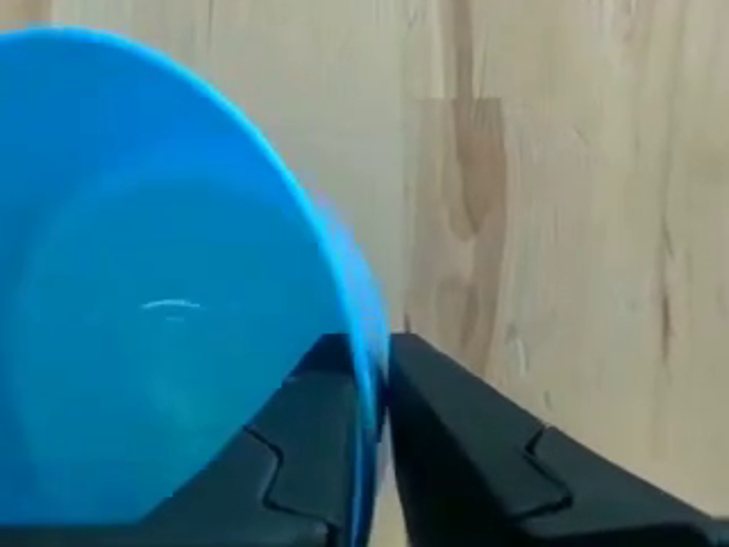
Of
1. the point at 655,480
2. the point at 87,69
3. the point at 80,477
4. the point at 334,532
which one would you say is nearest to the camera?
the point at 334,532

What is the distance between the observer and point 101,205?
0.440 feet

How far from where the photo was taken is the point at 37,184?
12.8cm

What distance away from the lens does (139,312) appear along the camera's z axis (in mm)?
143

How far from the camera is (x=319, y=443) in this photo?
72 millimetres

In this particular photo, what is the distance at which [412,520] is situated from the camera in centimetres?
9.2

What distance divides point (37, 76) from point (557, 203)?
0.110 m

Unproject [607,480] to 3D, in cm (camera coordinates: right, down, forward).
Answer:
(2.1, 1.8, 6.7)

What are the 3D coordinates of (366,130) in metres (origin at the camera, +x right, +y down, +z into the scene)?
(0.000, -0.033, 0.171)

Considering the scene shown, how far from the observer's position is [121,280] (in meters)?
0.141

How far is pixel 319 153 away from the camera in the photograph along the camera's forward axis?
17.1 centimetres

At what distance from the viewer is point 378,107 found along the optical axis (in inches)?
6.75

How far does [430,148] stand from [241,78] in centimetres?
4.8

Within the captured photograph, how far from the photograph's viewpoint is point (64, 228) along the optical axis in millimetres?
135

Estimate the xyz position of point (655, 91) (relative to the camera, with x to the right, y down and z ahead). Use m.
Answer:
(0.065, -0.041, 0.168)

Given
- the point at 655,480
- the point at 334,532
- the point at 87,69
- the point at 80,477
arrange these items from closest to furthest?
the point at 334,532
the point at 87,69
the point at 80,477
the point at 655,480

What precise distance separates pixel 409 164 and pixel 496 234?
2.5 cm

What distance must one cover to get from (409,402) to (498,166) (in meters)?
0.093

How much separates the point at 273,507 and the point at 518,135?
0.127m

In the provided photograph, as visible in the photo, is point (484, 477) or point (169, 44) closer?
point (484, 477)

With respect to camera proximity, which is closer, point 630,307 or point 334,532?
point 334,532

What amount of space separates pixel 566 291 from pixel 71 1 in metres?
0.138
